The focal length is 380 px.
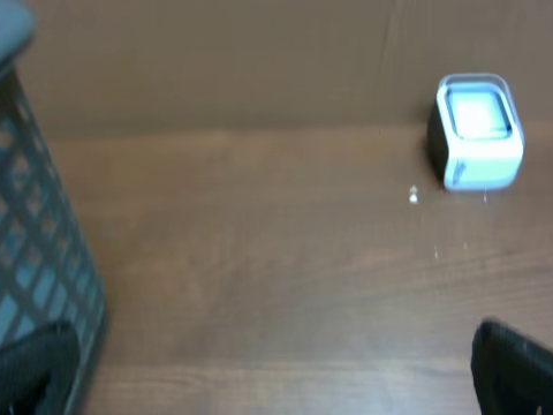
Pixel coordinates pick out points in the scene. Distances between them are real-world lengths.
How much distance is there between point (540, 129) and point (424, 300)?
0.381m

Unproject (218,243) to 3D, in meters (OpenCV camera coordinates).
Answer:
(-0.069, 0.043, 0.442)

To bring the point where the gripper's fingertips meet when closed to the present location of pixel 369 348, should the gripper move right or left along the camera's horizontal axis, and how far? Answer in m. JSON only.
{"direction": "right", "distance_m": 0.089}

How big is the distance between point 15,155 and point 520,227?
494 mm

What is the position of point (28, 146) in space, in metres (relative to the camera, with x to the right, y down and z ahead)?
(-0.146, -0.036, 0.216)

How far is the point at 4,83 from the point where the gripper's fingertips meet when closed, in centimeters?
19.8

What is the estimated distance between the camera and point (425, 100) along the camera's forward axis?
0.579 m

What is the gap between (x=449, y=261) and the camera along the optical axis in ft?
1.350

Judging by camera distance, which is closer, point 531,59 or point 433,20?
point 433,20

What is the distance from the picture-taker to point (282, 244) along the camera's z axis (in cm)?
43.7

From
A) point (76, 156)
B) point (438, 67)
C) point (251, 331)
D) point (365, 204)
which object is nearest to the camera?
point (251, 331)

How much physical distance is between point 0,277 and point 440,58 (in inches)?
22.23

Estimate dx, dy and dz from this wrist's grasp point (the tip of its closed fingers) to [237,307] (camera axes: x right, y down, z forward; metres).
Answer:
(-0.037, 0.068, 0.287)

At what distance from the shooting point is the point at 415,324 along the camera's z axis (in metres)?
0.362

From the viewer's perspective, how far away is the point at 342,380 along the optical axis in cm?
32.8

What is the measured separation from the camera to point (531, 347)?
73 millimetres

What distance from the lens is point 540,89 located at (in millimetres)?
563

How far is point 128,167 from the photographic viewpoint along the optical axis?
55.0 cm

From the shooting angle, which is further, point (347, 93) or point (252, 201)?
point (347, 93)

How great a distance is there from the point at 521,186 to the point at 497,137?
0.082 m

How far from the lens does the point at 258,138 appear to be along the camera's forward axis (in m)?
0.584

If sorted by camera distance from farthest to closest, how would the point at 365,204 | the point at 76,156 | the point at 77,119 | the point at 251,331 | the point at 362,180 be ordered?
the point at 77,119 > the point at 76,156 > the point at 362,180 > the point at 365,204 > the point at 251,331

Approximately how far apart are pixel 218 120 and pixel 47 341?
0.564m

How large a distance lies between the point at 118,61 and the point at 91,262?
14.21 inches

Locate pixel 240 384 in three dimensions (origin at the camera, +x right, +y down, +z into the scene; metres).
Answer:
(-0.032, 0.157, 0.329)

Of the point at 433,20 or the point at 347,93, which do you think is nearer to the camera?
the point at 433,20

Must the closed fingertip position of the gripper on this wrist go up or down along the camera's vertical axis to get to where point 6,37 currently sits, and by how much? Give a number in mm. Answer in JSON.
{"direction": "up", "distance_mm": 118}
